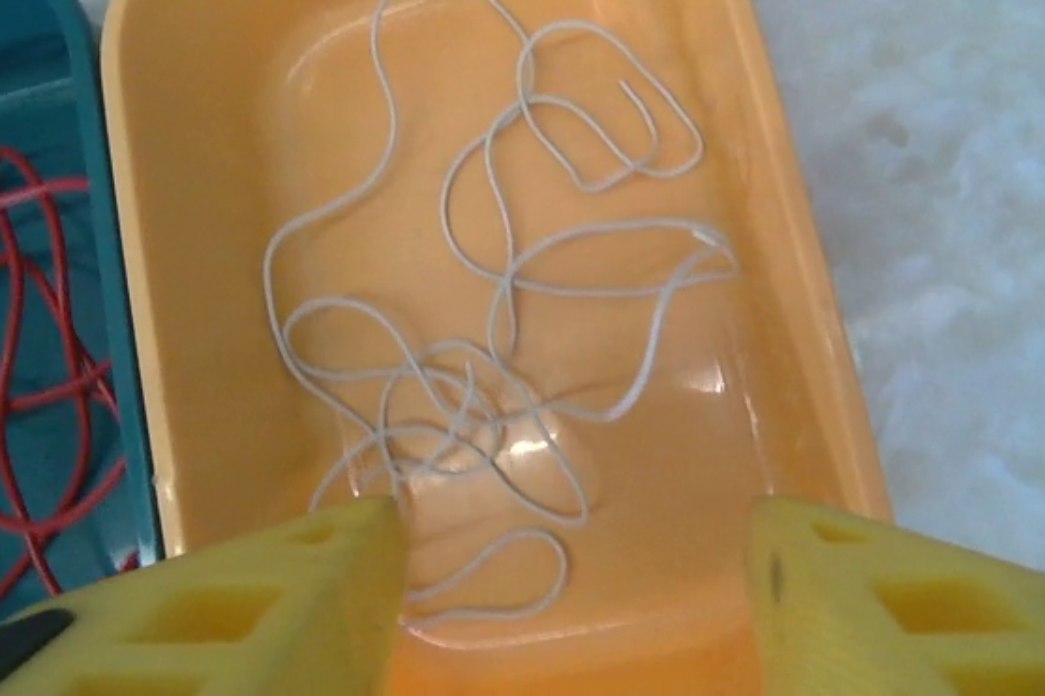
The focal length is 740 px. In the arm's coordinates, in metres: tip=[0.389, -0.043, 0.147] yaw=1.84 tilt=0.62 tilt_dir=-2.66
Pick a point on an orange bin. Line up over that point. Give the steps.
Orange bin: pixel (781, 190)
Going straight down, the gripper lands at: (636, 435)
Offset right in the picture: about 0.037 m
Offset up in the picture: about 0.059 m
Picture right, in the arm's axes = (cos(yaw), sin(yaw)) = (cos(1.84), sin(1.84)) = (-0.266, 0.964)
Picture up, in the arm's axes = (-sin(yaw), cos(yaw)) = (-0.964, -0.266)
Move = offset right * picture right + offset up * picture up = 0.037 * (-0.266, 0.964) + 0.059 * (-0.964, -0.266) = (-0.067, 0.020) m
Target = tip + move = (0.389, -0.043) + (-0.067, 0.020) = (0.322, -0.023) m
Length of the move = sqrt((-0.067)^2 + 0.020^2) = 0.070 m
Lined up already (within 0.02 m)? 0.070 >= 0.02, so no
